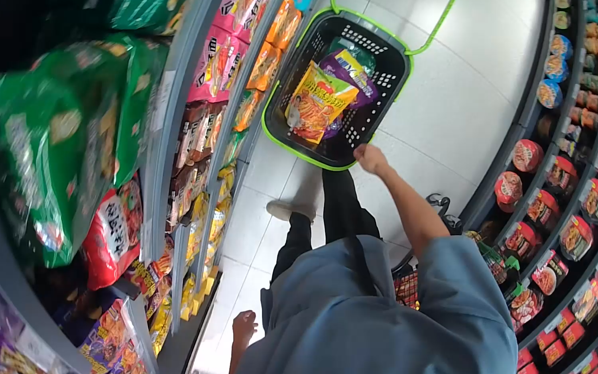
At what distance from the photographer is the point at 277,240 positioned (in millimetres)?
1533

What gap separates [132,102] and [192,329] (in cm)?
144.7

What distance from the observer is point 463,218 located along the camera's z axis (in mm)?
1291

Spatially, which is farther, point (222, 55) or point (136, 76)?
point (222, 55)

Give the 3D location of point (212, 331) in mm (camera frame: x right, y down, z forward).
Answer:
(-900, 1513, 2121)

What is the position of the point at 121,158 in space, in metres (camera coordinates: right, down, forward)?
(-0.233, -0.036, 0.257)

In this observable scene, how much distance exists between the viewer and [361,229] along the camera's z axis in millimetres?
597

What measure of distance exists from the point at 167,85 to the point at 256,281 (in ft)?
5.557

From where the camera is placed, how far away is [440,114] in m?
1.145

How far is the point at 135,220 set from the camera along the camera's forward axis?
0.394 m

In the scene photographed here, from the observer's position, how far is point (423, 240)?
395mm

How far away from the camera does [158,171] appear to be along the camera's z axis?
39.5 cm

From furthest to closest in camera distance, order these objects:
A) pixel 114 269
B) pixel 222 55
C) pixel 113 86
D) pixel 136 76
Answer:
pixel 222 55
pixel 114 269
pixel 136 76
pixel 113 86

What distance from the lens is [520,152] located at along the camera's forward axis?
99.3cm

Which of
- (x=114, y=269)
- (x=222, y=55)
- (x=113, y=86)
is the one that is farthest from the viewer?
(x=222, y=55)

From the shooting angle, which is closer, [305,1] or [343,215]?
[343,215]

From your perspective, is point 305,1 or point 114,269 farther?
point 305,1

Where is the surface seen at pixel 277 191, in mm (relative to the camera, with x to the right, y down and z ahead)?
(-123, 23, 1394)

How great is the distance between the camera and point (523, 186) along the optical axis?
1002 mm

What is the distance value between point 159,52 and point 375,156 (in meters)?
0.537

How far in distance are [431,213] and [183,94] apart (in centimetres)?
49.0

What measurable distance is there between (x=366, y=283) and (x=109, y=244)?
1.635ft

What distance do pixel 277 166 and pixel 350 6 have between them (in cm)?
94.8
